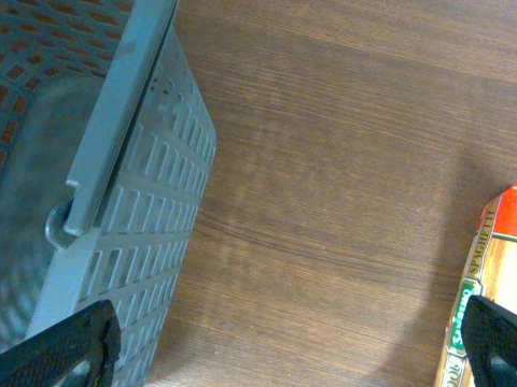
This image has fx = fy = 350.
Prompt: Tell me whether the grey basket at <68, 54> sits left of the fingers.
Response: yes

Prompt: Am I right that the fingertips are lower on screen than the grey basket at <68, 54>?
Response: Yes.

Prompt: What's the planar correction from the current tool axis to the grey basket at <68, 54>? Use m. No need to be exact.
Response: The gripper should go 0.25 metres to the left and 0.04 metres up.

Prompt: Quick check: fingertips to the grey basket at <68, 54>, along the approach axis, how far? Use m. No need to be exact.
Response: Roughly 0.34 metres ahead of the tips.

